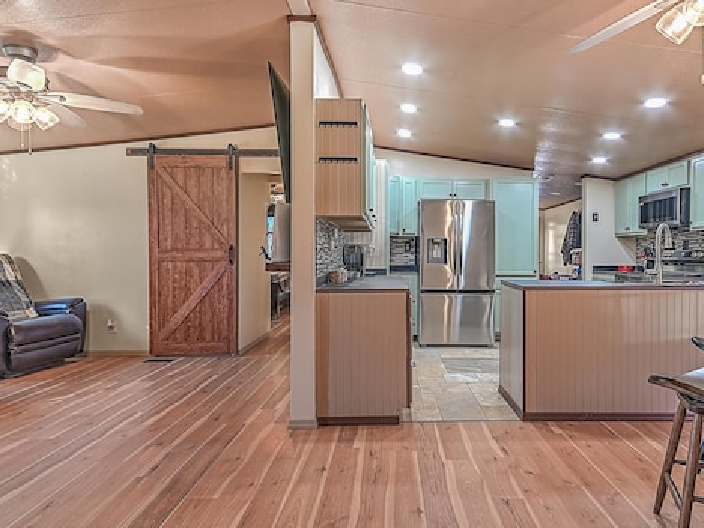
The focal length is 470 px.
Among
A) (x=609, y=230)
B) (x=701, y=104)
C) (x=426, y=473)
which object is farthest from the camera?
(x=609, y=230)

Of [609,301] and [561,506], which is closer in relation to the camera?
[561,506]

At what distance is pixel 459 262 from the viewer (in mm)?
5656

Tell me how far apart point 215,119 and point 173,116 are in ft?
1.34

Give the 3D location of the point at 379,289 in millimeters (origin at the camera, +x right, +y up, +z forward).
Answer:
(194, -169, 3134)

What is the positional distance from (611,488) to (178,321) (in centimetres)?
458

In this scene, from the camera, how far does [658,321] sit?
296 centimetres

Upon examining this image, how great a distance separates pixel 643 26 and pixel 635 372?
2.13 metres

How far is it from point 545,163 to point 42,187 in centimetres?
592

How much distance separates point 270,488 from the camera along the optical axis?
232 cm

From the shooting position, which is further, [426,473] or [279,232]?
[279,232]

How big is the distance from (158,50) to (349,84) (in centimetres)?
159

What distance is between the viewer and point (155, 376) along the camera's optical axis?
4.57 m

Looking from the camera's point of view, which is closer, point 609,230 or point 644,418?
point 644,418

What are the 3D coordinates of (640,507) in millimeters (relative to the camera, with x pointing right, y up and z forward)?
(1261, -1066, 1960)

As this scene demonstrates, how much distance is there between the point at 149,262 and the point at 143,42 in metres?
2.81

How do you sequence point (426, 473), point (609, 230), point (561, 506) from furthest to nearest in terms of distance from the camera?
point (609, 230), point (426, 473), point (561, 506)

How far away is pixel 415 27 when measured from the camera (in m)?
2.92

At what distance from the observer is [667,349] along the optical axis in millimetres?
2963

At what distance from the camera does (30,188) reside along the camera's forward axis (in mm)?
5617

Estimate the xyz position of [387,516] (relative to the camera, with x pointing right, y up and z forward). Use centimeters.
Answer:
(16, -106, 200)

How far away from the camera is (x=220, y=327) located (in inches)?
215

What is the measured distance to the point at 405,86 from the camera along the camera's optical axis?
3.99m
